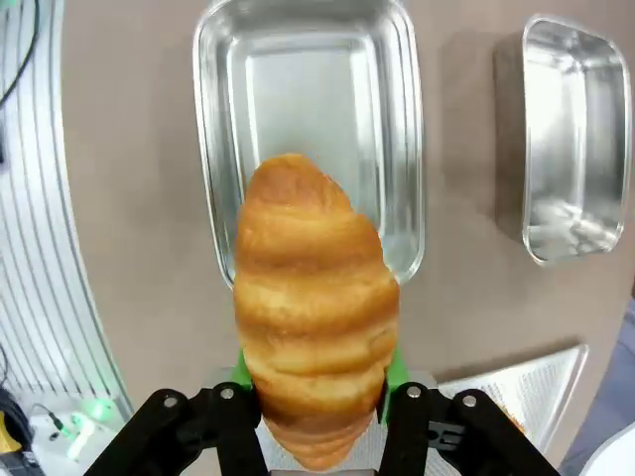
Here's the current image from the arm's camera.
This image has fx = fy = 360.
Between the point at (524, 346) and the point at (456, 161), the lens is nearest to the point at (456, 161).
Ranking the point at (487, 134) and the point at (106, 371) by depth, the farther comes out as the point at (106, 371).
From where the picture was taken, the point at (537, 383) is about 0.35 meters away.
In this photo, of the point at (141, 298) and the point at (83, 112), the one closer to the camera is the point at (83, 112).
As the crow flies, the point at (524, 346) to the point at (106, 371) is 0.55 meters.
